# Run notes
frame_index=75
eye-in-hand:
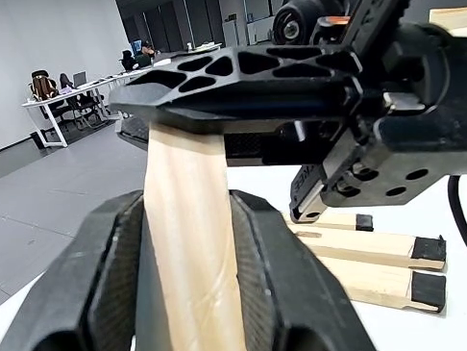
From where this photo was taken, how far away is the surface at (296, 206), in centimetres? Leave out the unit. 15.5
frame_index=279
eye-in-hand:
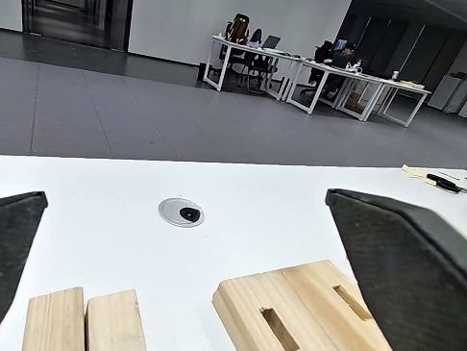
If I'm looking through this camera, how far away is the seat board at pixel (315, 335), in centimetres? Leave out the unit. 23.3
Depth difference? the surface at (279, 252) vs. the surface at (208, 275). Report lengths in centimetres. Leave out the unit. 7.5
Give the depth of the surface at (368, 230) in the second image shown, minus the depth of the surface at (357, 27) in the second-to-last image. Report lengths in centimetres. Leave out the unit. -3.6
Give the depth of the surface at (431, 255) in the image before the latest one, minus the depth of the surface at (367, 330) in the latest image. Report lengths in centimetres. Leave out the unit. 6.6
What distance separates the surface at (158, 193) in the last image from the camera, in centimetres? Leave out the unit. 39.9
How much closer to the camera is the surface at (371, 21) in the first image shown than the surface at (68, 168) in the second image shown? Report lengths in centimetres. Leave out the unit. 27.9
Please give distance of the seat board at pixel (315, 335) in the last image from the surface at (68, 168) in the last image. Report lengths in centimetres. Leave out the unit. 35.9
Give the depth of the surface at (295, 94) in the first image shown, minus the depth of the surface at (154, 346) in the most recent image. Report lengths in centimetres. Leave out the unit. -10.3
